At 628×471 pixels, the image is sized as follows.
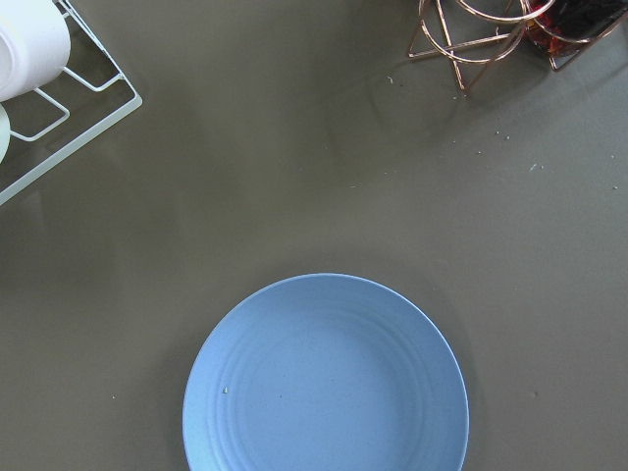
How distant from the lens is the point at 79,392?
0.39 meters

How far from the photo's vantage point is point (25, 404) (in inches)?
15.08

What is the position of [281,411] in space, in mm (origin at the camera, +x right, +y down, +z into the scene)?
(-28, 145, 383)

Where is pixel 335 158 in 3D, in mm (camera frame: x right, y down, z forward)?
(19, -72, 410)

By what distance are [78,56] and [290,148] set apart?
0.21 meters

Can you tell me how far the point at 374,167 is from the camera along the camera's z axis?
40.9 centimetres

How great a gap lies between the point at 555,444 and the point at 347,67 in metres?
0.38

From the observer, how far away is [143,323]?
0.39m

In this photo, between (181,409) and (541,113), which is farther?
(541,113)

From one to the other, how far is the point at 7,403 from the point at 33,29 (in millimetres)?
300

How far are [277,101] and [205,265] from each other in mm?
161

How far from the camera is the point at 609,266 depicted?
0.40 m

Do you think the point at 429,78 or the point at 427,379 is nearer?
the point at 427,379

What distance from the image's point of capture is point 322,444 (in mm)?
380

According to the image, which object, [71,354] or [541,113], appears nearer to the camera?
[71,354]

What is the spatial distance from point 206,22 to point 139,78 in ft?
0.26

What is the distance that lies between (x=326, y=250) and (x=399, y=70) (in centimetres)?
18.0

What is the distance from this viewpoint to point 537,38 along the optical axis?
0.41 m

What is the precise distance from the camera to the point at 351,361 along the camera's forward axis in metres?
0.39

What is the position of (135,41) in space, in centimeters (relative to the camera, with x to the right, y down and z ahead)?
(-16.4, -18.1, 41.9)

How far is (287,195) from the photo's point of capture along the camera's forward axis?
0.41 metres
